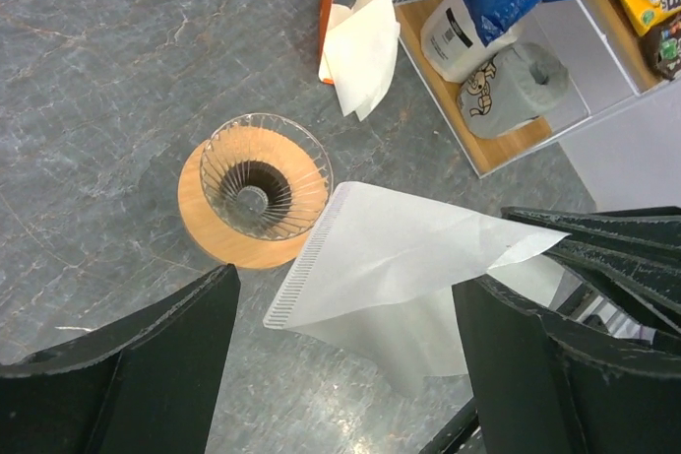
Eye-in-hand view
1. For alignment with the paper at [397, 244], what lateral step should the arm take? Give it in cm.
right 1.8
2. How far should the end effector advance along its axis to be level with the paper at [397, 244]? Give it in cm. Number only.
0.8
